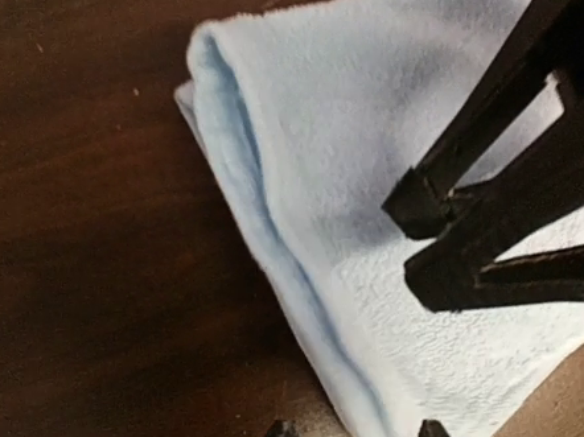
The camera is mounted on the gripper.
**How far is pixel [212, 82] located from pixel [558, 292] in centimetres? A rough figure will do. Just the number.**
11

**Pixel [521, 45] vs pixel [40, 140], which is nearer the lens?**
pixel [521, 45]

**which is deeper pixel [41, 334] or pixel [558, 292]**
pixel [41, 334]

